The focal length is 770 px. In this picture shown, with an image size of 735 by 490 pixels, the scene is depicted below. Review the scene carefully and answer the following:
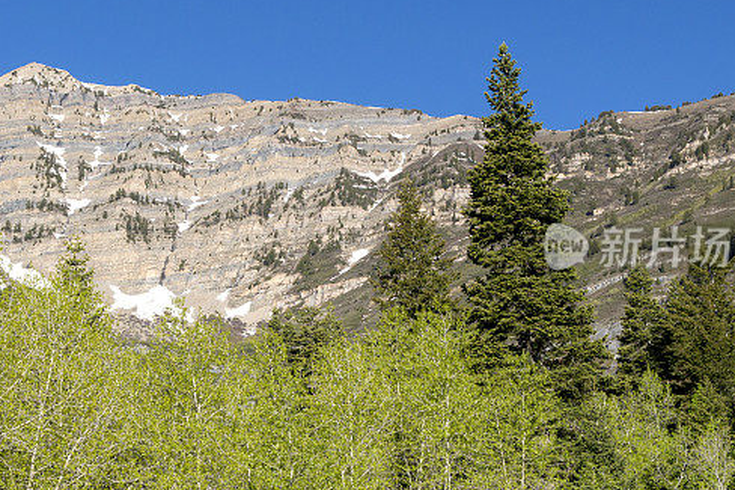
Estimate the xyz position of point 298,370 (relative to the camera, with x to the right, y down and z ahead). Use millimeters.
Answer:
(-3196, 5779, 35203)

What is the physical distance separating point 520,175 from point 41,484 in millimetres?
25482

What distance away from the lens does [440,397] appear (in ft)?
104

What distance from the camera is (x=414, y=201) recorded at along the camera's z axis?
45.2 metres

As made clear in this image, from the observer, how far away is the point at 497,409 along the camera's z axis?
105 ft

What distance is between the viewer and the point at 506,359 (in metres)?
33.5

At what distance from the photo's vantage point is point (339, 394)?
28348mm

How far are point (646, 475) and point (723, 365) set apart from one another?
19654 millimetres

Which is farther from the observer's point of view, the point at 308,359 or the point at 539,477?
the point at 308,359

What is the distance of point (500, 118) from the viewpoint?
38153 mm

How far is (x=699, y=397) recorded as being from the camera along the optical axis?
52427 millimetres

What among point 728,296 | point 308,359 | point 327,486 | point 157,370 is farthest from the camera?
point 728,296

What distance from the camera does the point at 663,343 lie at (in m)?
60.7

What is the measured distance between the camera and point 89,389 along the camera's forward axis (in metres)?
21.4

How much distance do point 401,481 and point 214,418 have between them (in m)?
10.1

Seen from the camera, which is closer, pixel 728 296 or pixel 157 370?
pixel 157 370

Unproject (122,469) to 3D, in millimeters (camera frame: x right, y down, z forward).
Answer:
(-7545, 6940, 22898)

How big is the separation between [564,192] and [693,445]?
2027 centimetres

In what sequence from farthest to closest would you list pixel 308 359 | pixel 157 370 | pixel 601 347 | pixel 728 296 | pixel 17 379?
pixel 728 296 → pixel 308 359 → pixel 601 347 → pixel 157 370 → pixel 17 379

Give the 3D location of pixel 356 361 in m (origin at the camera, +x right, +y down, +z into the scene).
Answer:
(-0.51, 4.75, 31.44)

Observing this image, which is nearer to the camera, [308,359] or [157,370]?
[157,370]

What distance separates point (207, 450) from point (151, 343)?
748 cm

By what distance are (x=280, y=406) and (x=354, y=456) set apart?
14.9 ft
